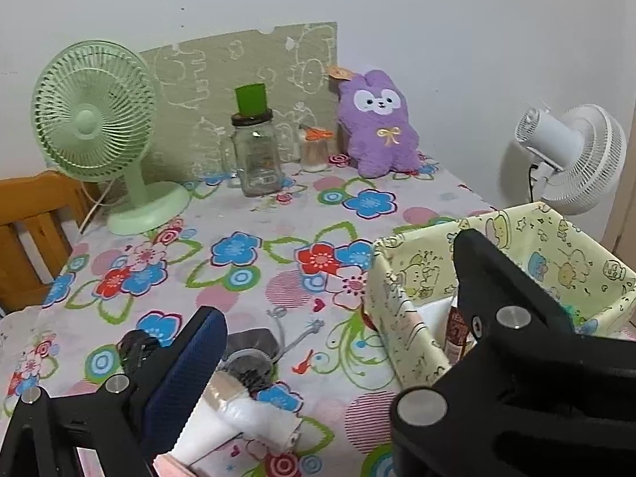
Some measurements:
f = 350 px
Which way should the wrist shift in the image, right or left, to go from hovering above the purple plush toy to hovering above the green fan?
left
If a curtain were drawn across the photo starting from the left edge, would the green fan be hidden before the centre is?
yes
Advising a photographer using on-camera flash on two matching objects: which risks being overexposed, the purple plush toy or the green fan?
the green fan
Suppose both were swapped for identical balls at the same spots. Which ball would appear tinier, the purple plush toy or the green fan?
the purple plush toy
